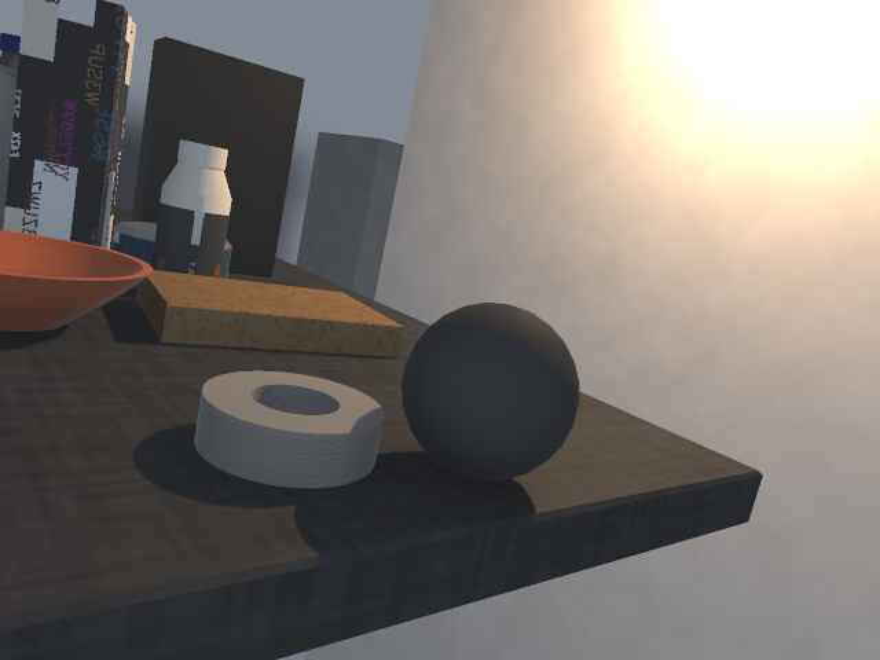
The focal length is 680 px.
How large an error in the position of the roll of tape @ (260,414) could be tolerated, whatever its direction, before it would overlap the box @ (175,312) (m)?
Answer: 0.100 metres
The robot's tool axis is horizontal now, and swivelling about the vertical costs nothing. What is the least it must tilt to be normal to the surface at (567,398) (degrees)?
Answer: 13 degrees
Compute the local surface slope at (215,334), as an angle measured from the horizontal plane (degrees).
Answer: 90 degrees
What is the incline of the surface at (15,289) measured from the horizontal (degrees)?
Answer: 45 degrees
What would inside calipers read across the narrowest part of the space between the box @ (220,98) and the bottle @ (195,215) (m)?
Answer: 0.100 metres
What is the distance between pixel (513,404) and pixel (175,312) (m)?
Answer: 0.202 metres
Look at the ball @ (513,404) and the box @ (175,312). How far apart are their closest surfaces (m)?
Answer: 0.125 metres
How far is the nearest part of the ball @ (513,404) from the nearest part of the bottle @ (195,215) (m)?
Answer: 0.229 metres
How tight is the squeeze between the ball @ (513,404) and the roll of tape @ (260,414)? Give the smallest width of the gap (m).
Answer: 0.007 metres
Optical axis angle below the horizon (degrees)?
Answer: 10 degrees
